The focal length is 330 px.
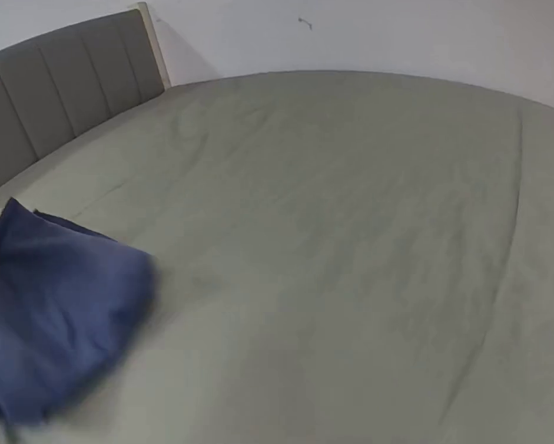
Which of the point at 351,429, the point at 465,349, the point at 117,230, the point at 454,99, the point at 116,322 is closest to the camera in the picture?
the point at 351,429

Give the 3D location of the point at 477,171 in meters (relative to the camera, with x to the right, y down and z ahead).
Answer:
(0.254, -0.077, 0.387)

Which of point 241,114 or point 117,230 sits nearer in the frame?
point 117,230

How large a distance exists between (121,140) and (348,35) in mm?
757

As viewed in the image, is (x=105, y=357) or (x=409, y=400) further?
(x=105, y=357)

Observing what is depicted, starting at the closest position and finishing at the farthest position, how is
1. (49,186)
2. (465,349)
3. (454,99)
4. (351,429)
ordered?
(351,429) → (465,349) → (49,186) → (454,99)

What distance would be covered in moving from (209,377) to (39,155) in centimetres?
93.3

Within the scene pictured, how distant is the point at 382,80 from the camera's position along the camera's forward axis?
0.856 m

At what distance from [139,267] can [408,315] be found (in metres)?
0.209

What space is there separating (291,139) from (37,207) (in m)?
0.429

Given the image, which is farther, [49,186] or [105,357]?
[49,186]

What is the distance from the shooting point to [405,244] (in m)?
0.277

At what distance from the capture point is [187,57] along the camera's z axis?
47.93 inches

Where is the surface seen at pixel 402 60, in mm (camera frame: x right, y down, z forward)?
(395, -516, 955)

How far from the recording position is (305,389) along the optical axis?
0.574 ft

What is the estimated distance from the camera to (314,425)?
6.14 inches

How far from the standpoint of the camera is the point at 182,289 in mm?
255

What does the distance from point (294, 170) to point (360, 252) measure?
16.9 cm

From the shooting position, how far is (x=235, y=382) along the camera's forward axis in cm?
18.2

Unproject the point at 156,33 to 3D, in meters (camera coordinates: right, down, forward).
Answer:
(-0.432, -0.785, 1.187)

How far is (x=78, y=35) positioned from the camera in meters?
0.865

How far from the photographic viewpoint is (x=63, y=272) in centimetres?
24.4

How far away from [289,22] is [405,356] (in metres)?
1.122
